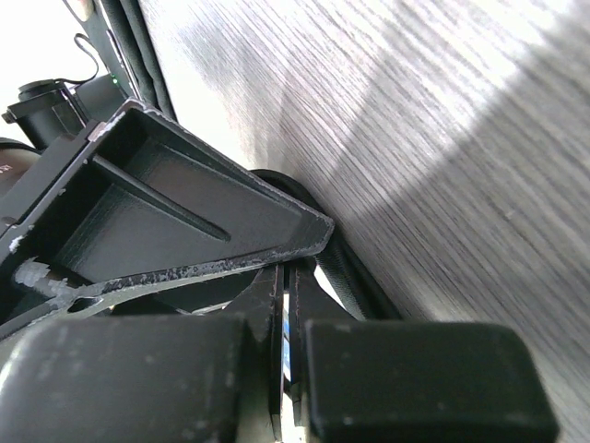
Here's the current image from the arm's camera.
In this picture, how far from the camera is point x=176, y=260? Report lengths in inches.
about 5 inches
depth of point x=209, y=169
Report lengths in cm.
about 13 centimeters
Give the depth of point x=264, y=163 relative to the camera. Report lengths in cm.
about 17 centimeters
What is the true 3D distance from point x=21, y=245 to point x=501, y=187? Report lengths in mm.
about 122 millimeters
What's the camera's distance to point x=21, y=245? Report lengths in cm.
about 10 centimeters
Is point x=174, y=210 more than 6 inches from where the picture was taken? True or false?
false
